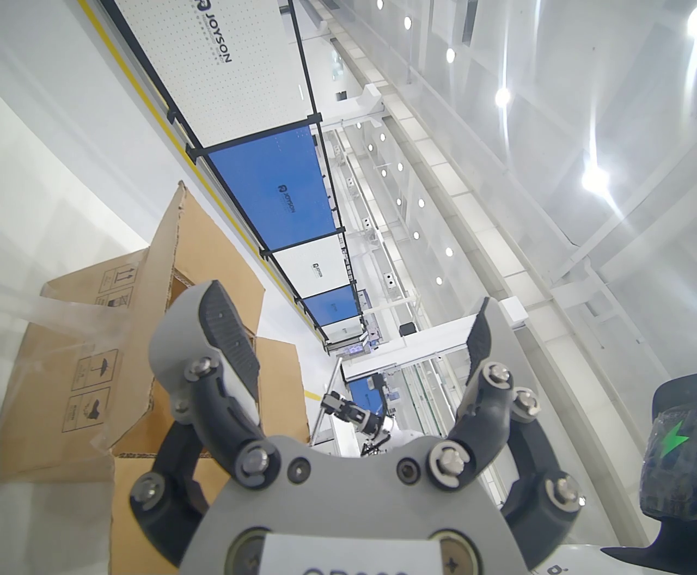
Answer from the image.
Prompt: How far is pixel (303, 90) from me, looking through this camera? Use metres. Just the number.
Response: 2.039

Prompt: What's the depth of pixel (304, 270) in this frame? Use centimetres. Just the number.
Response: 372.7

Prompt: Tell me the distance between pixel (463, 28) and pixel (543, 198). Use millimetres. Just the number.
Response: 3176

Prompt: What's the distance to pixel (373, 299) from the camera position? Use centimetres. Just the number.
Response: 640.3

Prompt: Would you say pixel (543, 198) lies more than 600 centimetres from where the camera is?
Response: no

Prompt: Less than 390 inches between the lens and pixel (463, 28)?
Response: yes

